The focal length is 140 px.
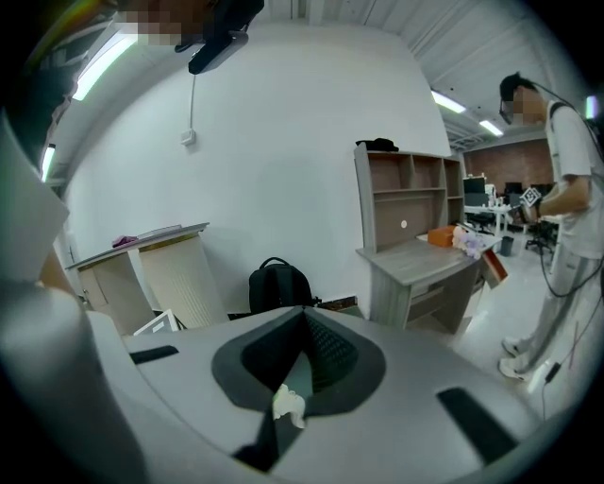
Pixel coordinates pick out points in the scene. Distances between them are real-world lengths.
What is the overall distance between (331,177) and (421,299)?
121.7 centimetres

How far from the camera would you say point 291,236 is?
2.677 ft

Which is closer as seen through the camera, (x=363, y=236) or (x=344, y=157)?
(x=344, y=157)

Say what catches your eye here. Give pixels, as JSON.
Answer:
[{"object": "small white scrap", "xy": [289, 404]}]

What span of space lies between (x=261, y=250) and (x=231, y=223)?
237 mm

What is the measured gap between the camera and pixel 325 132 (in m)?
0.701

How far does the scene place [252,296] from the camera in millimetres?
629

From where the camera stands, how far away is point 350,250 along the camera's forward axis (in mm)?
861

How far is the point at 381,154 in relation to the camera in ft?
2.126

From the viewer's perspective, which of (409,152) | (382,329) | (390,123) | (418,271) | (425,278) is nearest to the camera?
(382,329)

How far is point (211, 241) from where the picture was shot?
79.2cm

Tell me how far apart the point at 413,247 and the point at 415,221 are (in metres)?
0.249

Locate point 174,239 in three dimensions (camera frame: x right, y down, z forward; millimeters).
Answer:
(-468, -1, 410)

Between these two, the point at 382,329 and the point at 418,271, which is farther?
the point at 418,271

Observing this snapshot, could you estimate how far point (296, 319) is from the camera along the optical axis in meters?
0.094

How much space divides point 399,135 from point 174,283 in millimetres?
1463

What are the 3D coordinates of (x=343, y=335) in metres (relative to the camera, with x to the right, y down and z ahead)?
(0.021, 0.051, 0.067)

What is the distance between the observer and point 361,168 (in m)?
0.696
